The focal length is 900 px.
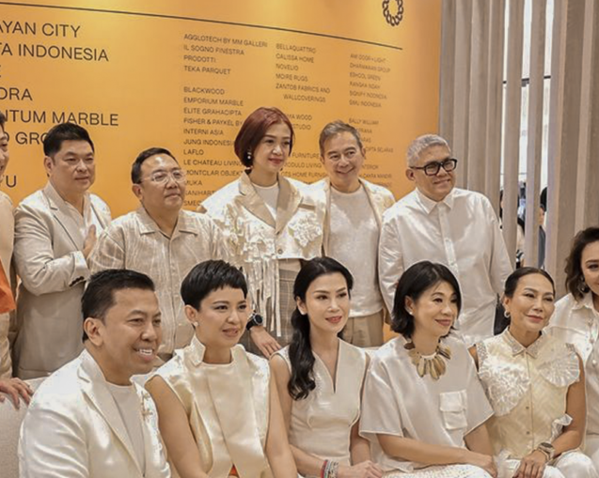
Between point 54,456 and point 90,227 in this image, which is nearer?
point 54,456

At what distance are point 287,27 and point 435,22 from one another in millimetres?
1242

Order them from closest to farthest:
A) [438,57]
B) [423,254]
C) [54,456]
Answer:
[54,456]
[423,254]
[438,57]

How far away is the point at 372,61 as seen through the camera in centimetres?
529

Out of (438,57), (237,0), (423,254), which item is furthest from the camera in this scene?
(438,57)

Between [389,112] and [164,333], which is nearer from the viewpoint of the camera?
[164,333]

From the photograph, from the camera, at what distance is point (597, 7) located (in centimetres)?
421

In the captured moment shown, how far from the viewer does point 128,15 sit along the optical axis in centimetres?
430

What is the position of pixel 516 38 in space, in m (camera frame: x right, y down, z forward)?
(1.41, -1.30, 5.89)

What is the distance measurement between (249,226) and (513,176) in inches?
109

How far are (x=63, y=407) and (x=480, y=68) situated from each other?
171 inches

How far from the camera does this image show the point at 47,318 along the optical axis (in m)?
3.24

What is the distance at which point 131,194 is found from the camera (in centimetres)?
444

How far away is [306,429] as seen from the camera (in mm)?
3159

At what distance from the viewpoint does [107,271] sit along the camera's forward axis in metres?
2.42

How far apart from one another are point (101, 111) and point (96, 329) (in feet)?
7.07

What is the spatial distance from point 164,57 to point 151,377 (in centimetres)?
209

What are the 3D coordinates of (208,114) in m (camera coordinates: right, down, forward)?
(-0.47, -0.64, 4.60)

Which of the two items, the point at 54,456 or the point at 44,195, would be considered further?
the point at 44,195

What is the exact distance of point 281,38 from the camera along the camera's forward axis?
15.9 ft

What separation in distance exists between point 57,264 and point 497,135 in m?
3.61

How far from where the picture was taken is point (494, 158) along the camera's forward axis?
5.92 m

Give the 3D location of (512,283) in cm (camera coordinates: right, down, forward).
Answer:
(81, 17, 340)
